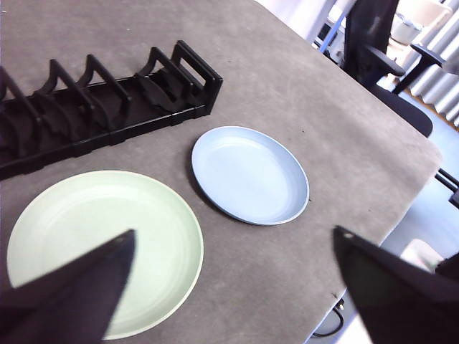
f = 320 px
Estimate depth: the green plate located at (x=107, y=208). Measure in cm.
About 40.6 cm.
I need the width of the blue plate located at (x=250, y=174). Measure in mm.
Approximately 200 mm.
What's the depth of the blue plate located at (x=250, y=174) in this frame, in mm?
Estimated at 539 mm.
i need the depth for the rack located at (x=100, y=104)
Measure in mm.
About 486 mm from the camera.
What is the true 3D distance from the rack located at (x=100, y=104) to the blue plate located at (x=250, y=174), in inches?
They're about 10.0 in apart.
